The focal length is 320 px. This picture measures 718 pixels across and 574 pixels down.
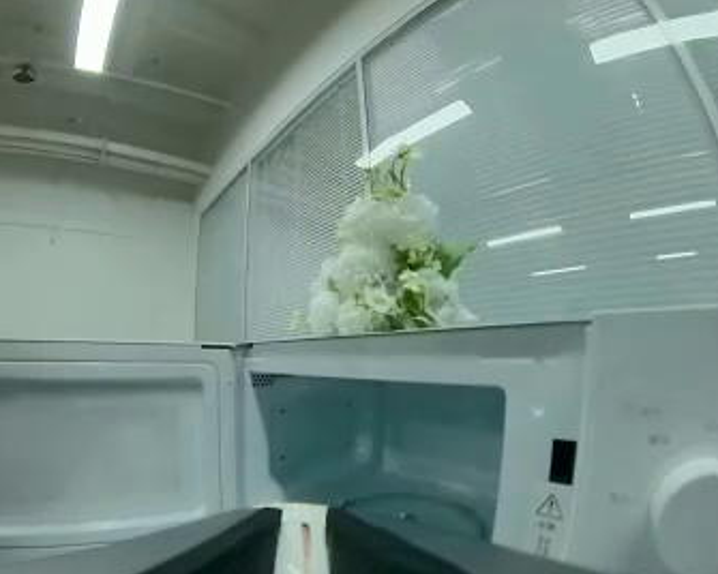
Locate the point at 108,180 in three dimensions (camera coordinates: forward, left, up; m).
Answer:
(2.530, 2.303, 1.120)

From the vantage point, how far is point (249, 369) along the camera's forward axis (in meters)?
0.343

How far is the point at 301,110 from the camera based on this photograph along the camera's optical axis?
175.9cm

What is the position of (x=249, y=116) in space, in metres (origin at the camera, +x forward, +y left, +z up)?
(2.299, 0.777, 1.318)

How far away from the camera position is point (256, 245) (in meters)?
1.961

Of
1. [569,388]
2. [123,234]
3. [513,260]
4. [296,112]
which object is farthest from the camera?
[123,234]

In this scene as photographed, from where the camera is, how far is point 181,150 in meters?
2.814

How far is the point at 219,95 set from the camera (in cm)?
285.2

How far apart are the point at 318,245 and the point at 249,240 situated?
75.7cm

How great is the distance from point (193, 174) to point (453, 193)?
2.660 metres

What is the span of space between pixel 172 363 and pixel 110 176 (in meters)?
3.325

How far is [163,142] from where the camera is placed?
270.9cm

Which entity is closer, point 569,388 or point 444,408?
point 569,388

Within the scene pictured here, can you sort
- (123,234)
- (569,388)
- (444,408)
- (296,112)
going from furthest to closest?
(123,234) > (296,112) > (444,408) > (569,388)

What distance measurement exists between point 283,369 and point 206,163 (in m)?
3.172

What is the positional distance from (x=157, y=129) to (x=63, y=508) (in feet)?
11.314

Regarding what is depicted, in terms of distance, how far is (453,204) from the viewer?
3.357 ft

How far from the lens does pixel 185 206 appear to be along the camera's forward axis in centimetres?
299.5

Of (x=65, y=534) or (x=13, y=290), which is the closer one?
(x=65, y=534)

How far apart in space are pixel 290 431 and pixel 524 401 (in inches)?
12.27

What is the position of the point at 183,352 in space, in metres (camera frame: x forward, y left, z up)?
(0.306, 0.186, -0.065)

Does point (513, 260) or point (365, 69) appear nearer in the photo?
point (513, 260)

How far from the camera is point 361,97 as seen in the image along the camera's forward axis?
4.643ft
